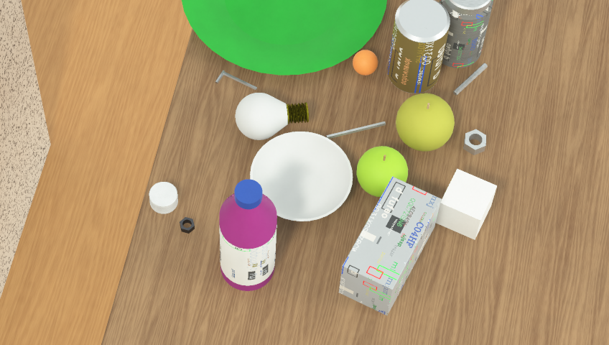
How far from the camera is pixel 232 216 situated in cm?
172.3

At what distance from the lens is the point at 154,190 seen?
188.1cm

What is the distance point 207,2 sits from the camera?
6.651ft

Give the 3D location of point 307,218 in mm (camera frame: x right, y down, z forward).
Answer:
(3, 54, 1857)

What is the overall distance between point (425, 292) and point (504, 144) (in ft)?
0.750

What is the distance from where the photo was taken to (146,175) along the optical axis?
282.5 centimetres

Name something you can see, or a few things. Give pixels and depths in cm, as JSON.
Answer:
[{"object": "bottle", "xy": [248, 237], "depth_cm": 172.9}]

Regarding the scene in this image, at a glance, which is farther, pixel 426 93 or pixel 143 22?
pixel 143 22

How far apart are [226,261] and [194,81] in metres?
0.285

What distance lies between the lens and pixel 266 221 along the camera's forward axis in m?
1.729

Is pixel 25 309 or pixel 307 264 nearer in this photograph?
pixel 307 264

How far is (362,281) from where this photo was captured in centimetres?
179.2

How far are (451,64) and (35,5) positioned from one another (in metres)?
1.230

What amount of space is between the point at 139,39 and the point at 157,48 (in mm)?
39

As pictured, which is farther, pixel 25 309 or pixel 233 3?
pixel 25 309

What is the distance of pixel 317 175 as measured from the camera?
1.918 meters

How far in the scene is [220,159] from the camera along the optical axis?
6.326 feet

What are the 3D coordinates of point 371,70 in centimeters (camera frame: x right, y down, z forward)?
(8.4, -12.7, 197.7)
